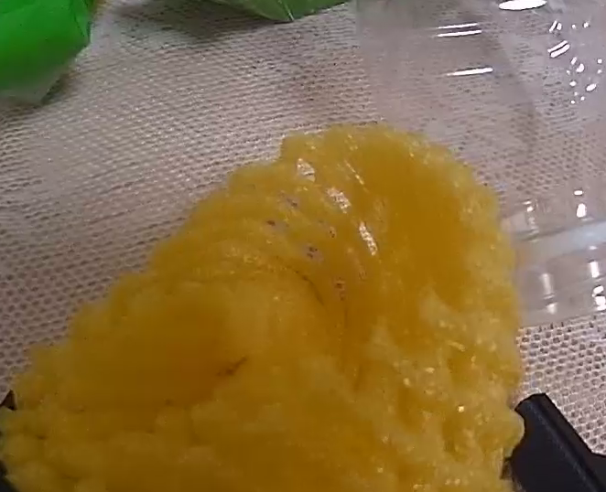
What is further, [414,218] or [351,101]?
[351,101]

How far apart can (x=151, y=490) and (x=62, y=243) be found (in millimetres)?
79

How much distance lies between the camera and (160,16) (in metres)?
0.160

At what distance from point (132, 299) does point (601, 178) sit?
5.08 inches

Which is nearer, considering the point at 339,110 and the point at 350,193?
the point at 350,193

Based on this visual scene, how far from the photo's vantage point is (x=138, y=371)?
7.3 cm

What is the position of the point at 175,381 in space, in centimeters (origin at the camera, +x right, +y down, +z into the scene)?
(-1.7, 1.8, 7.1)

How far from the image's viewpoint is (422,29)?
0.162m

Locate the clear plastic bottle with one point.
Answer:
(543, 41)

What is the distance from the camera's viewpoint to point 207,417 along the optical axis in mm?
66

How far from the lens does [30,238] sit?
0.418ft

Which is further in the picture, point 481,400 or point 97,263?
point 97,263

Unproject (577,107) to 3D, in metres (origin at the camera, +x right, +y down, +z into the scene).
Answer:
(0.083, -0.042, 0.153)

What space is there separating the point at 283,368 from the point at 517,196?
0.311 feet

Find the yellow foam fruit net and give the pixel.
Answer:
(286, 389)

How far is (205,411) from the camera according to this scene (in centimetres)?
6.7

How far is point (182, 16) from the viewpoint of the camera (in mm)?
161

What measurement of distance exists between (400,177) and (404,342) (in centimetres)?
2.7

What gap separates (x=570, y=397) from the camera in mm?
117
